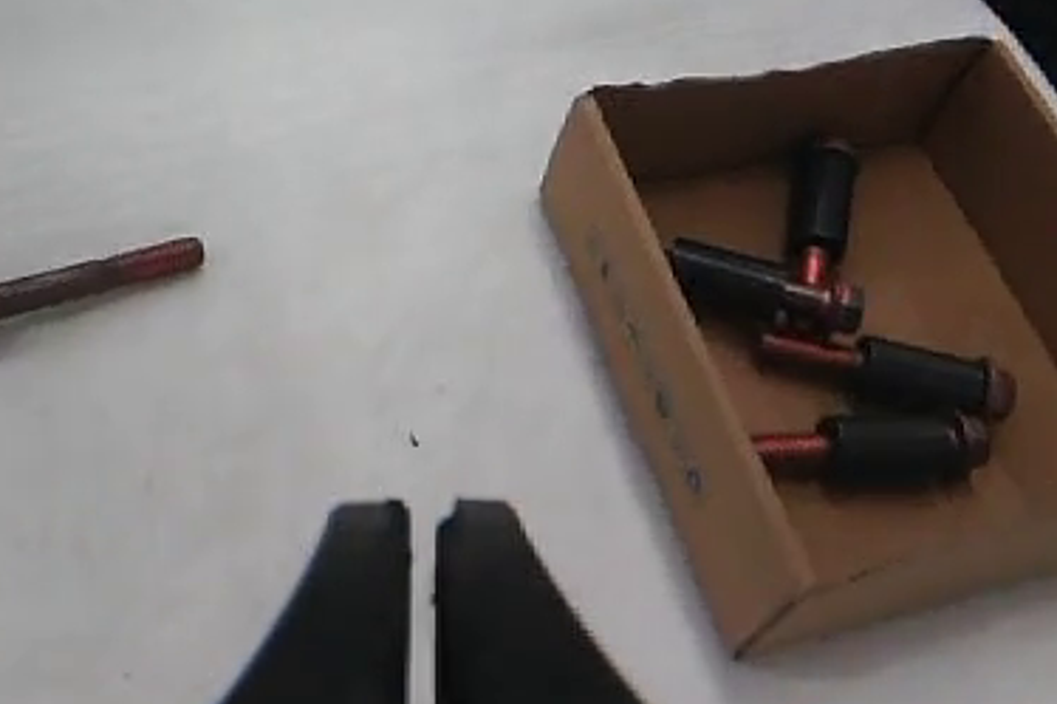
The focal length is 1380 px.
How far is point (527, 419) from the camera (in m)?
0.391
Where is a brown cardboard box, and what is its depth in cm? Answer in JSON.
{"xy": [993, 250], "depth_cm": 45.1}
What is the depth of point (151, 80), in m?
0.437
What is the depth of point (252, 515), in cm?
36.1
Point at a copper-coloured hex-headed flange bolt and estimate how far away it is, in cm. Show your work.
Pixel: (854, 453)
Endpoints: (870, 417), (870, 490)
Apparent size = 490 - 417 = 73 px
True size: about 2.1 cm
Depth = focal length * true size / apparent size = 1380 * 2.1 / 73 = 39.7 cm
